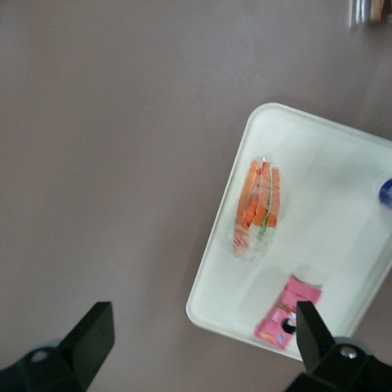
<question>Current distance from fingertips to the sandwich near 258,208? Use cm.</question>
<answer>around 23.5 cm</answer>
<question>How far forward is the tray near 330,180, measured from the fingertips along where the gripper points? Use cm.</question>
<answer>around 29.4 cm</answer>
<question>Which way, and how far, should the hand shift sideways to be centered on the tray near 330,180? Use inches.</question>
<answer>6.0 in to the right</answer>
